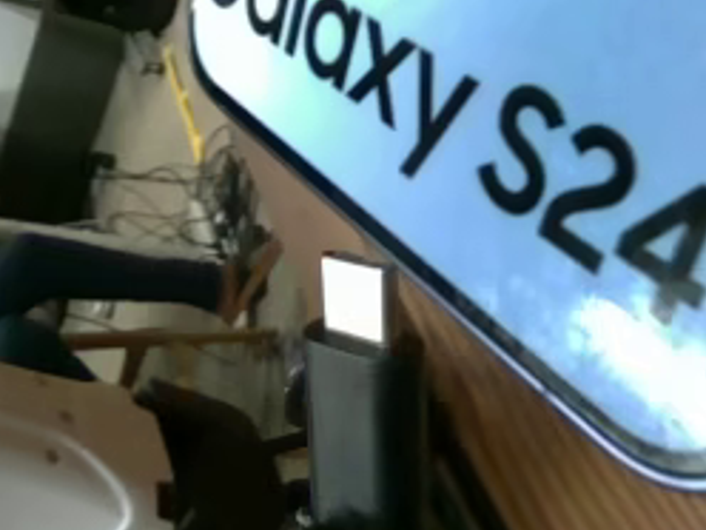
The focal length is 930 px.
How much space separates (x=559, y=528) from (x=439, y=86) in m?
0.337

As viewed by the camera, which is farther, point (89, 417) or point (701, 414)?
point (89, 417)

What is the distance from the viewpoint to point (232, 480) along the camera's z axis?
0.313 metres

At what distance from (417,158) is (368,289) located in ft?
0.055

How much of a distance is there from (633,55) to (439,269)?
21mm

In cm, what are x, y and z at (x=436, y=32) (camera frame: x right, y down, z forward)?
(0.6, -1.7, 6.7)

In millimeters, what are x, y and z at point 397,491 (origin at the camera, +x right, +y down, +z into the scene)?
(4, 21, 86)

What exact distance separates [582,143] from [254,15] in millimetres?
39

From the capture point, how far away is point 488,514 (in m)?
0.412

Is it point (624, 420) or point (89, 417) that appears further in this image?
point (89, 417)

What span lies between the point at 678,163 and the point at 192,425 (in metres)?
0.284

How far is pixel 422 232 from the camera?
69 mm

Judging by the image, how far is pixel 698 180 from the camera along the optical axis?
51 millimetres

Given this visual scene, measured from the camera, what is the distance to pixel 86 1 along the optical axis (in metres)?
3.535

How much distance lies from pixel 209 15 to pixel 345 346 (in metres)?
0.036

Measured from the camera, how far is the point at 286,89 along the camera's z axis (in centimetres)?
8.1

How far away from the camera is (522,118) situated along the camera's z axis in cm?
6.1

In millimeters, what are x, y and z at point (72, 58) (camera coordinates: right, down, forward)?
(-1080, -800, 3579)

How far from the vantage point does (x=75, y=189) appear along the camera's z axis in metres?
3.699

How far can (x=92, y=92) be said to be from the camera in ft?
11.911
